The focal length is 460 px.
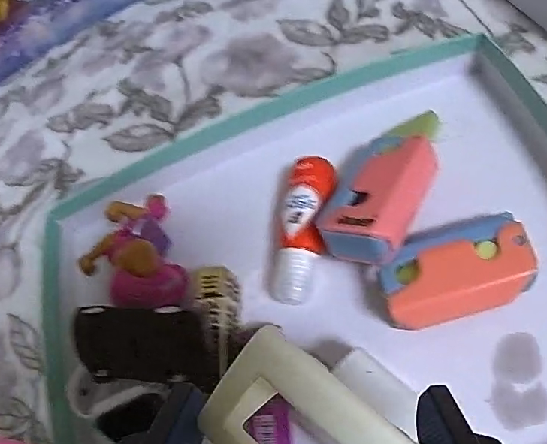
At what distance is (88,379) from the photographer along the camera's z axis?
0.21 m

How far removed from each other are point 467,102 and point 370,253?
0.412 ft

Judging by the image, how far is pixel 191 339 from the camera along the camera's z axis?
181 millimetres

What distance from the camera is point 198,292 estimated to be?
0.22 m

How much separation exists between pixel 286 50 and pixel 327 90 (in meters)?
0.08

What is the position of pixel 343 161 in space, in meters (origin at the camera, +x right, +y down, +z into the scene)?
(0.039, -0.034, 0.255)

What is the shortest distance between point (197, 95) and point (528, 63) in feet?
0.75

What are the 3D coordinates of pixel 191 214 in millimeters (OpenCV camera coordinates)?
(-49, -5, 271)

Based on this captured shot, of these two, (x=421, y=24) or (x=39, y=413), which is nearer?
(x=39, y=413)

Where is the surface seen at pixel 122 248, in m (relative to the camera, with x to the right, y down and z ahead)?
(-0.082, 0.013, 0.242)

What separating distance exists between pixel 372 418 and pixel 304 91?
198mm

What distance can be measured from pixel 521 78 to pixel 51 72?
42.4 centimetres

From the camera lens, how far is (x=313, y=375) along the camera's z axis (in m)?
0.10

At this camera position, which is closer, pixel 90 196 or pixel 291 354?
pixel 291 354

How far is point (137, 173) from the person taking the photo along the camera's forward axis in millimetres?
274

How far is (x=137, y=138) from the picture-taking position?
323mm

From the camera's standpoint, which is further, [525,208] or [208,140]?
[208,140]

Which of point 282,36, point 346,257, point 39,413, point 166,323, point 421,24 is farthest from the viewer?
point 282,36

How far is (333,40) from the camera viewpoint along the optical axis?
309mm

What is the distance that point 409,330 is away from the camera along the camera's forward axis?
194mm

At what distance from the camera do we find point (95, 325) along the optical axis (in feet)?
0.64

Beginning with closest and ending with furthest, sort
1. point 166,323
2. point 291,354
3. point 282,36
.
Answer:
1. point 291,354
2. point 166,323
3. point 282,36

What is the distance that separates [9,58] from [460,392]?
1.776 feet
